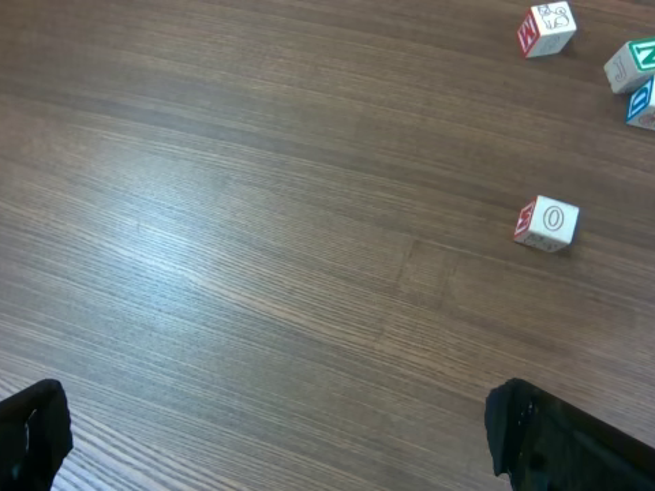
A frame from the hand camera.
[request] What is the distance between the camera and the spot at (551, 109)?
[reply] Around 411 millimetres
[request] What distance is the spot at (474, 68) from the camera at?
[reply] Around 422 millimetres
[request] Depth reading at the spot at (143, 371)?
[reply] Around 334 millimetres
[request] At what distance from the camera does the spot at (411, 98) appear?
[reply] Around 411 millimetres
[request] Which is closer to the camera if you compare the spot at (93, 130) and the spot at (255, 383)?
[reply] The spot at (255, 383)
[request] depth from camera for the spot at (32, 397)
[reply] Around 78 millimetres
